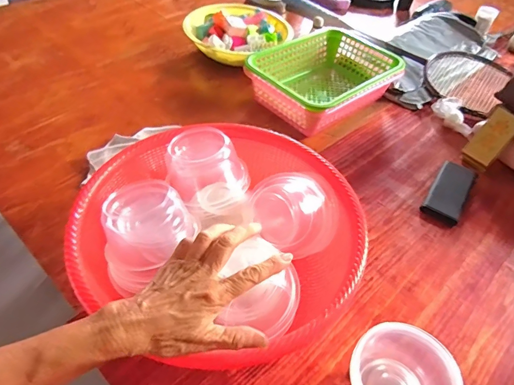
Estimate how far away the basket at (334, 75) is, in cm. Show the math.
Opposite edges: (244, 66), (404, 63)
Real span ≈ 34.5 cm
Span in the image = √((404 - 244)² + (66 - 63)²) = 160 px
Focal length ≈ 390 px
Distance = focal length × real span / span in the image = 390 × 34.5 / 160 = 84.1 cm
